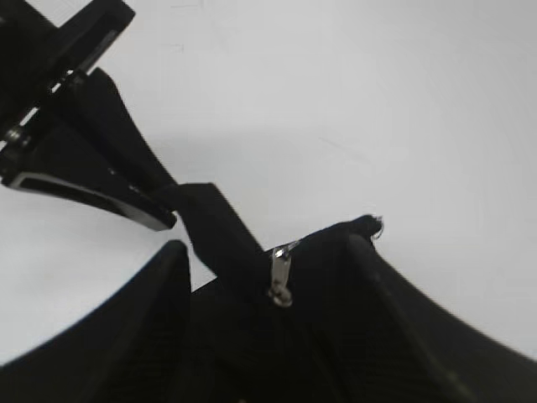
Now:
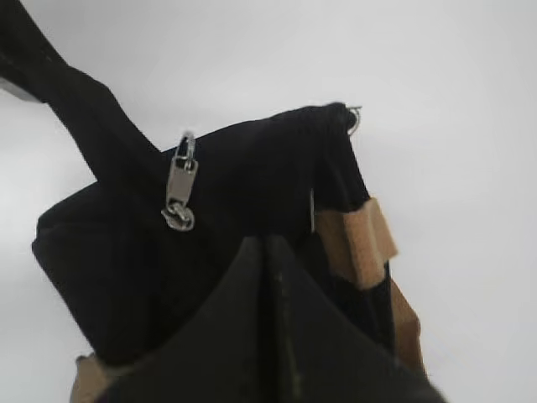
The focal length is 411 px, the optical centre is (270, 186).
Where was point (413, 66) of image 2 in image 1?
[414, 181]
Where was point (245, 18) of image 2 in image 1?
[270, 165]
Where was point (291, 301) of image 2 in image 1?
on the gripper
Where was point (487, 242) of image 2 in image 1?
[524, 329]
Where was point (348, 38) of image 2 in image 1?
[354, 166]
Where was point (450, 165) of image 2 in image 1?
[469, 260]
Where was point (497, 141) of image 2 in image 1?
[508, 233]
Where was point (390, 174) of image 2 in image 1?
[415, 274]
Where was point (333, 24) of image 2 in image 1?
[340, 158]
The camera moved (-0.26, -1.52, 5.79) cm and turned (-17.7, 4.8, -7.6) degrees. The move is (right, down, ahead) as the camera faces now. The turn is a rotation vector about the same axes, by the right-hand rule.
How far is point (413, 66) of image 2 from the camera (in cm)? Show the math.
Same point in image 1: (414, 181)
Lens distortion: small
Without the rotation = (414, 181) rotated by (17.7, -4.8, 7.6) degrees = (390, 69)
Disparity in x = 390 - 413 = -23 px
Pixels from centre = 390 - 270 = 120 px
Depth = (focal length * move right - pixels from centre * move ahead) / disparity = (411 * (-0.26) - 120 * 5.79) / (-23) = (-106.86 - 694.8) / (-23) = -801.66 / (-23) = 34.9 cm
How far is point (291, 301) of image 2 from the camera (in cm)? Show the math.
Same point in image 1: it moves with the camera, so can't triangulate
Depth by eye: about 8.4 cm
